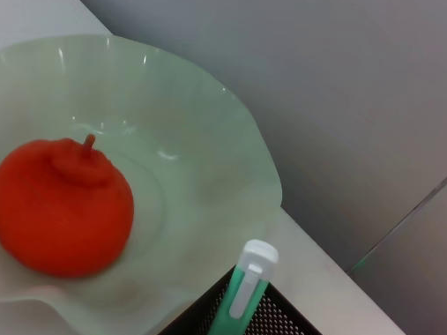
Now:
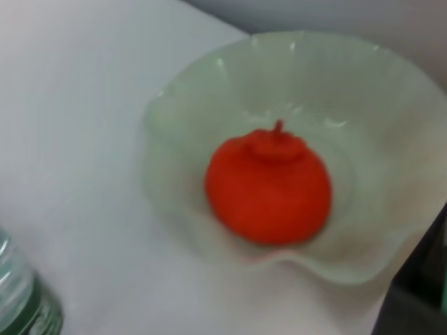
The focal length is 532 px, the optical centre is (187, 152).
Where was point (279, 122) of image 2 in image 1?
[92, 137]
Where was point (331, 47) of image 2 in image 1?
[182, 75]
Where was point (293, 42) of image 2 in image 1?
[146, 57]
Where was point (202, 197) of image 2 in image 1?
out of view
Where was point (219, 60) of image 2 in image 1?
[59, 49]
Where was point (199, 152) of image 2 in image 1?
[2, 146]
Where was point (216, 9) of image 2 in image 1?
out of view
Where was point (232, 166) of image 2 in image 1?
[23, 173]
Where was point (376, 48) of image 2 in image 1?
[224, 91]
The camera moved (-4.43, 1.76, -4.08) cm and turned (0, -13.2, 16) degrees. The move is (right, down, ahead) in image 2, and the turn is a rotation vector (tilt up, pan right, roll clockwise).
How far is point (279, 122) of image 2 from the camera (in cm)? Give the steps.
Same point in image 1: (92, 137)
Lens distortion: small
Without the rotation = (92, 137) rotated by (0, 13.2, -16) degrees = (214, 147)
Disparity in x = 214 - 279 = -65 px
Pixels from centre = 214 - 187 = 27 px
Depth = (focal length * move right - pixels from centre * move ahead) / disparity = (532 * (-4.43) - 27 * (-4.08)) / (-65) = (-2356.76 - (-110.16)) / (-65) = -2246.6 / (-65) = 34.6 cm
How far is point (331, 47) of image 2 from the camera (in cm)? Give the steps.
Same point in image 1: (182, 75)
Lens distortion: small
Without the rotation = (182, 75) rotated by (0, 13.2, -16) degrees = (283, 61)
Disparity in x = 283 - 331 = -48 px
Pixels from centre = 283 - 187 = 96 px
Depth = (focal length * move right - pixels from centre * move ahead) / disparity = (532 * (-4.43) - 96 * (-4.08)) / (-48) = (-2356.76 - (-391.68)) / (-48) = -1965.08 / (-48) = 40.9 cm
